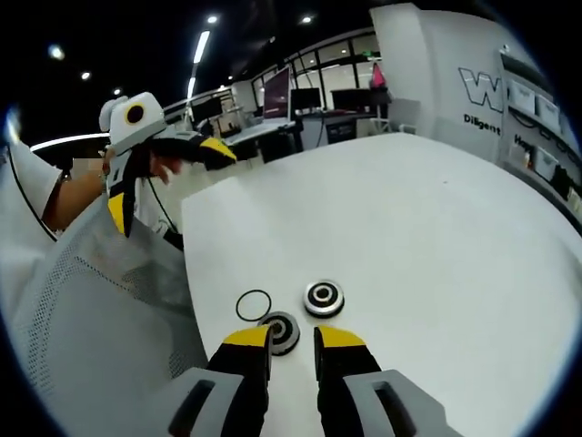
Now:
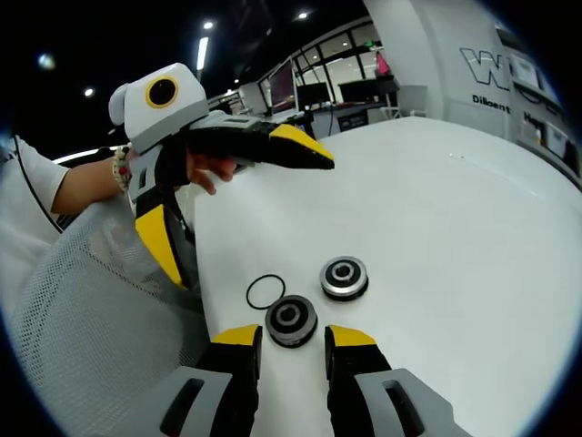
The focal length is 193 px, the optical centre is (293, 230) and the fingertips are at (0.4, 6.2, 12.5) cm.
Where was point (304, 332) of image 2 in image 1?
[289, 344]
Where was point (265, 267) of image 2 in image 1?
[252, 281]
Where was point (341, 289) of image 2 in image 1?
[321, 309]
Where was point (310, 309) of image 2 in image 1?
[294, 324]
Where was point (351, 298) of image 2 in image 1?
[330, 316]
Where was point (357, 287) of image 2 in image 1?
[335, 307]
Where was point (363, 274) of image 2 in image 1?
[340, 296]
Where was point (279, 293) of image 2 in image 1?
[266, 308]
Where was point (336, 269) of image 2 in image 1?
[317, 291]
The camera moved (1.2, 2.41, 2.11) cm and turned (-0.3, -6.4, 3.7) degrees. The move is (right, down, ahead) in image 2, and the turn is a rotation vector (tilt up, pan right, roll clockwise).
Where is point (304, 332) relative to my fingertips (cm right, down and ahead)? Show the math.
Same point in image 1: (289, 344)
Lens distortion: noticeable, but triangulation still works here
Without the rotation = (289, 344) rotated by (0.3, 6.4, -3.7) degrees = (318, 343)
Shift in x = 318 - 304 = 14 px
Pixels from centre = 318 - 293 = 25 px
Depth = (focal length * move right - pixels from centre * move ahead) / shift = (193 * 1.2 - 25 * 2.11) / 14 = (231.6 - 52.75) / 14 = 178.85 / 14 = 12.8 cm
Right of the camera ≈ 0.8 cm
Down from the camera ≈ 7.5 cm
From the fingertips = (right, down, depth) - fingertips = (0.8, 7.5, 12.8) - (0.4, 6.2, 12.5) = (0.4, 1.3, 0.3) cm
Between the fingers? maybe
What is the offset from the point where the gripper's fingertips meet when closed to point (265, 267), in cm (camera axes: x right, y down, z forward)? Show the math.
Same point in image 1: (252, 281)
Lens distortion: too large to triangulate
Estimated depth ≈ 22.1 cm
Right of the camera = (x - centre x) * depth / focal length = (265 - 293) * 22.1 / 193 = -3.2 cm
Down from the camera = (y - centre y) * depth / focal length = (267 - 230) * 22.1 / 193 = 4.2 cm
From the fingertips = (right, down, depth) - fingertips = (-3.2, 4.2, 22.1) - (0.4, 6.2, 12.5) = (-3.6, -2.0, 9.6) cm
Between the fingers? no
